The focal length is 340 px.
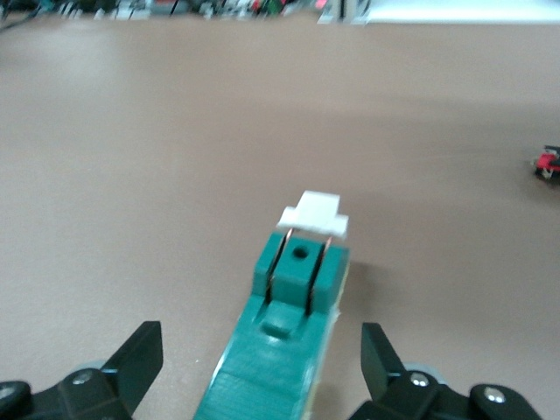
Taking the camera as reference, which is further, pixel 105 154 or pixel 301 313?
pixel 105 154

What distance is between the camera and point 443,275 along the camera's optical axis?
221mm

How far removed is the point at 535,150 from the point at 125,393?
36.0cm

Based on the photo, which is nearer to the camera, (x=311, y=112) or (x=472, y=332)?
(x=472, y=332)

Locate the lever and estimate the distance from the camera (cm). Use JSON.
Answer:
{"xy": [313, 214], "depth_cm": 20.3}

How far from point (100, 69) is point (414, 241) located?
1.692 feet

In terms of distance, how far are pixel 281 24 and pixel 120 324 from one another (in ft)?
1.863

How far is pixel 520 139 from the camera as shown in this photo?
0.316m

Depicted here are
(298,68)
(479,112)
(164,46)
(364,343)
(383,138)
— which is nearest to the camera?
(364,343)

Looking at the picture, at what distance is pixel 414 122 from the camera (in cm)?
34.8

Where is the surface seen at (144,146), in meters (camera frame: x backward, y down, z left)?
(-0.351, -0.070, 0.143)

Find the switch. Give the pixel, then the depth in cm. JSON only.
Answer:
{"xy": [280, 350], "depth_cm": 15.7}

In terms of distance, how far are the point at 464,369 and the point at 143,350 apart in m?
0.161

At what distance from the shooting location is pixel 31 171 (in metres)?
0.333

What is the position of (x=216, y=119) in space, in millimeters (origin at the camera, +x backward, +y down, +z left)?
(-379, -106, 74)

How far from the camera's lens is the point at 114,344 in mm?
202

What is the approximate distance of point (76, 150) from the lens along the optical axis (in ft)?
1.163

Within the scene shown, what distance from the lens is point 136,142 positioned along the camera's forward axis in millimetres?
358

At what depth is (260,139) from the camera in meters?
0.345
